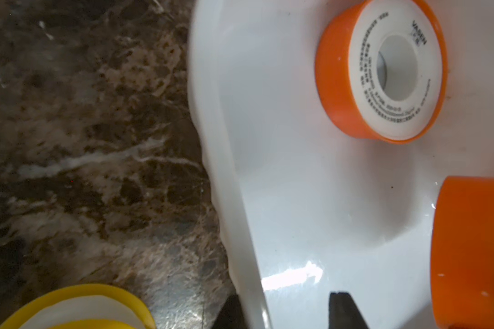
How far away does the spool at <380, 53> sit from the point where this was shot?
15.7cm
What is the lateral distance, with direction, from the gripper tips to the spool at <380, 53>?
right 4.7cm
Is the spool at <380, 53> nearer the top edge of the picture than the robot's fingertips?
yes
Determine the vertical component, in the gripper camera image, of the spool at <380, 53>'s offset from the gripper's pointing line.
up 5.2cm
